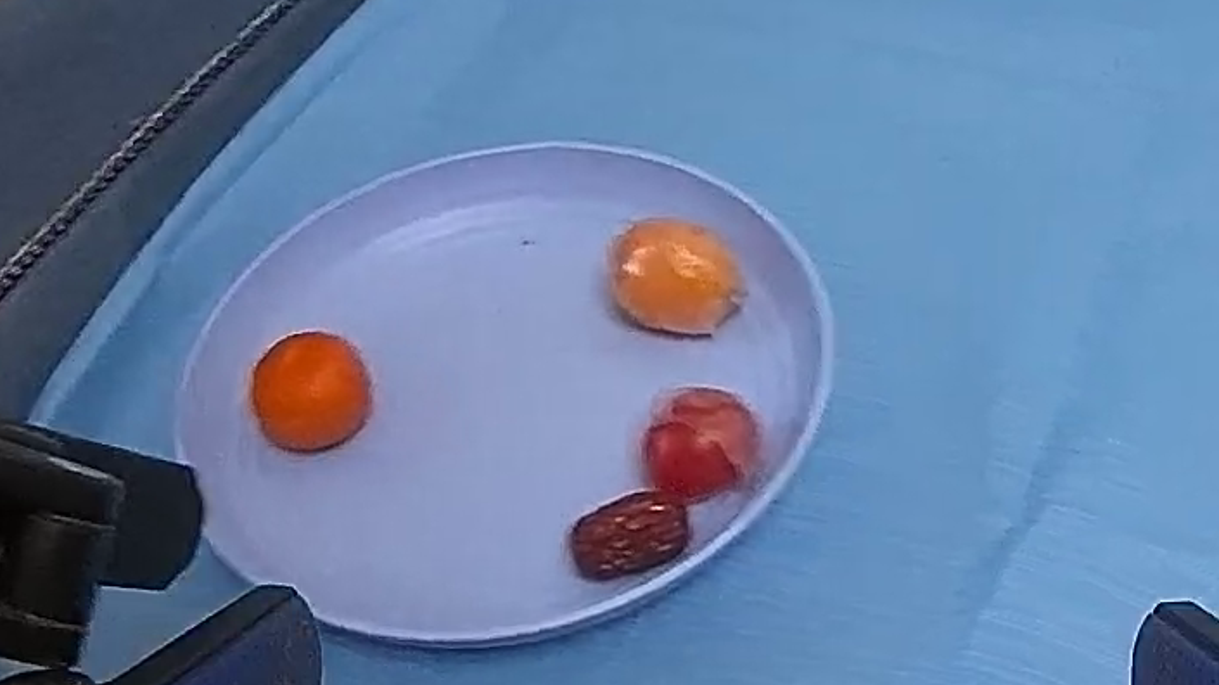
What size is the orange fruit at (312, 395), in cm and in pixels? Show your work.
Real size ≈ 3.6 cm
Edge pixels: (283, 338), (337, 445)
Size in the image = √((337 - 283)² + (445 - 338)²) = 120 px
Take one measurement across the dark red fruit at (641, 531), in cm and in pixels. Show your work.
Real size ≈ 3.2 cm
Edge pixels: (571, 549), (687, 520)
Size in the image = √((687 - 571)² + (549 - 520)²) = 120 px
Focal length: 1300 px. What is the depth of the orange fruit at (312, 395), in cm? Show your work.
Distance = focal length · real size / size in the image = 1300 · 3.6 / 120 = 39.0 cm
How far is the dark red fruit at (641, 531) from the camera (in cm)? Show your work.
Distance = focal length · real size / size in the image = 1300 · 3.2 / 120 = 34.7 cm
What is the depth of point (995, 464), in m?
0.36
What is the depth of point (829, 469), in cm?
36.7
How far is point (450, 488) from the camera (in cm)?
36.8
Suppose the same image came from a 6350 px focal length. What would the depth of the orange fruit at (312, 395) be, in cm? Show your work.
Distance = focal length · real size / size in the image = 6350 · 3.6 / 120 = 190.5 cm
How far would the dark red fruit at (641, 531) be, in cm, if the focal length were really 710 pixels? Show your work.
Distance = focal length · real size / size in the image = 710 · 3.2 / 120 = 18.9 cm
